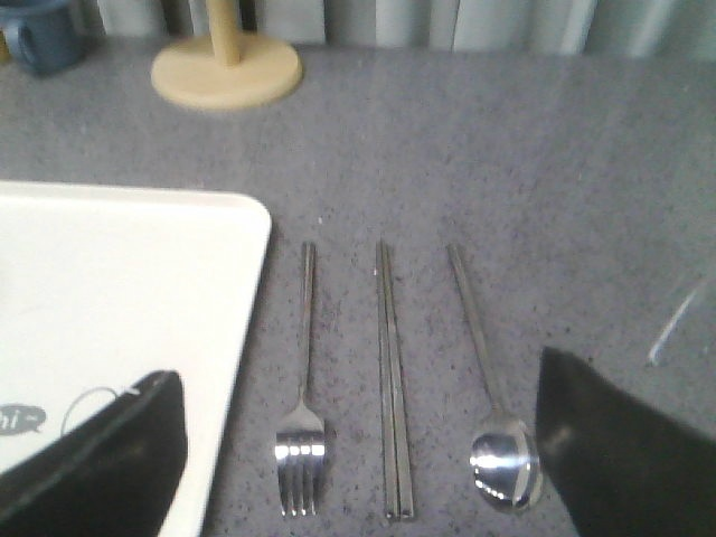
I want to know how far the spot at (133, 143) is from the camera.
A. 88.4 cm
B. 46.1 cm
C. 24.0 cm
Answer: B
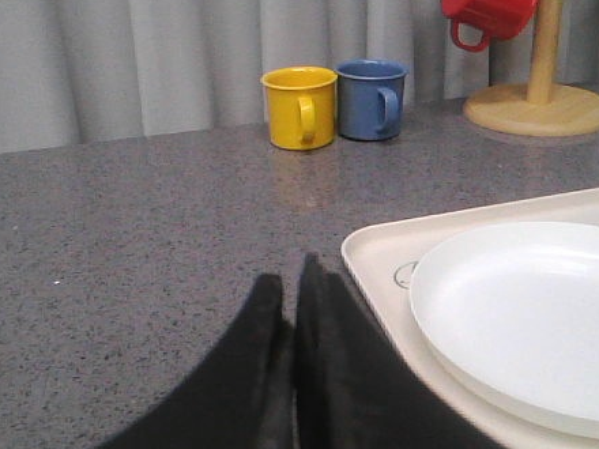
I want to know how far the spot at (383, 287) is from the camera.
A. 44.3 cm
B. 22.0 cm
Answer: A
